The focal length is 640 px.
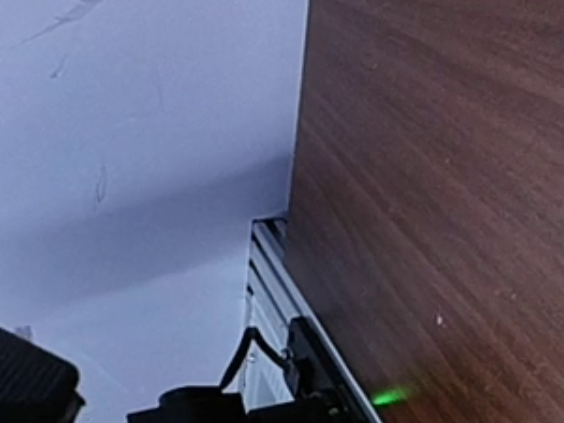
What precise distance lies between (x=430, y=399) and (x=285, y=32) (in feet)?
0.98

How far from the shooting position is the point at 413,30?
31.4 centimetres

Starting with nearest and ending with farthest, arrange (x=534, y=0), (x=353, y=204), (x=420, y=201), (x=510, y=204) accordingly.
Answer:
(x=534, y=0) → (x=510, y=204) → (x=420, y=201) → (x=353, y=204)

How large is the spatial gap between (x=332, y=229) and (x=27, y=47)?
0.26 m

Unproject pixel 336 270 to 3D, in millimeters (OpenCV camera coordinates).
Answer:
(37, 40, 435)

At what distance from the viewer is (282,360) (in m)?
0.50

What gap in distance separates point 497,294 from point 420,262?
6.5 centimetres

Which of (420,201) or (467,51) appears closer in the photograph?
(467,51)

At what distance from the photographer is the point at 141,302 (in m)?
0.59

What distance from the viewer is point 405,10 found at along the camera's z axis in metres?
0.32

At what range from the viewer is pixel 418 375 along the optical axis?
1.127 feet

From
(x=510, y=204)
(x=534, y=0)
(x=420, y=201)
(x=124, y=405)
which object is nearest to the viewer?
(x=534, y=0)

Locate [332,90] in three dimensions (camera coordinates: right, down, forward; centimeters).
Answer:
(3.3, -7.8, 40.9)

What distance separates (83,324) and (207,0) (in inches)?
12.83

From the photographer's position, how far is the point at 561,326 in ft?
0.78

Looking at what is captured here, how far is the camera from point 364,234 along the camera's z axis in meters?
0.39

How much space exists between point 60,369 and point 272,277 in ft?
1.49

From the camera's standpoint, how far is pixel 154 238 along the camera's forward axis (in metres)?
0.56

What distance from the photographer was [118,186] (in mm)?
522

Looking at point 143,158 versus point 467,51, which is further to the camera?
point 143,158

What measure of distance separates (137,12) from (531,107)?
0.31m

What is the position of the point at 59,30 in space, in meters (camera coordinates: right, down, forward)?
(-0.161, -0.136, 0.436)

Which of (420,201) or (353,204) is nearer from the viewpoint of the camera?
(420,201)
